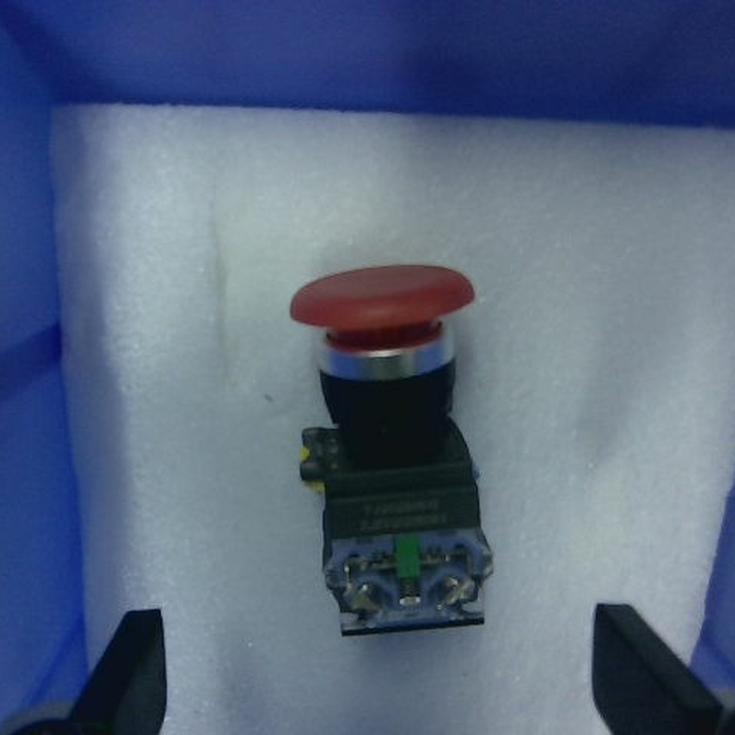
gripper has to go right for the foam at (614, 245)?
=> Yes.
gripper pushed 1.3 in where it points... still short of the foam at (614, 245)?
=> No.
